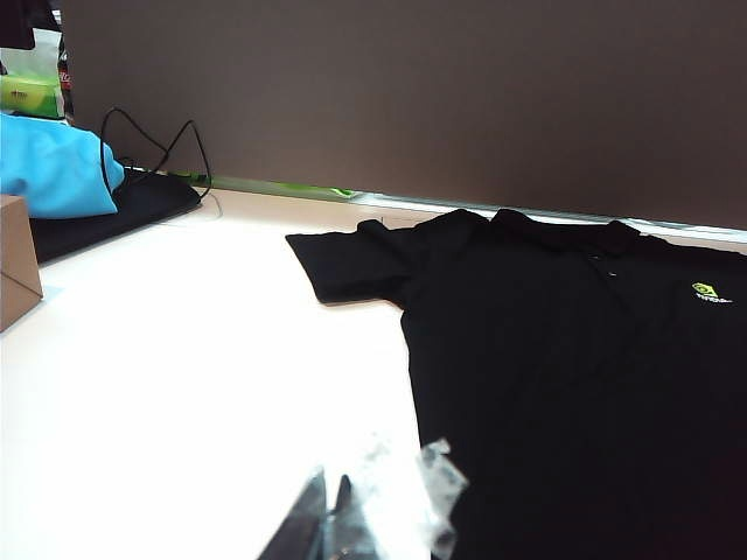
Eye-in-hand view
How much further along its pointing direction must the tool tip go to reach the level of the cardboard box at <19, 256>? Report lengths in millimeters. 307 mm
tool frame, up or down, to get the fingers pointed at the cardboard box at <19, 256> down
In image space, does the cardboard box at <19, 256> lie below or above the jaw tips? above
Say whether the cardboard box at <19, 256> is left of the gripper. yes
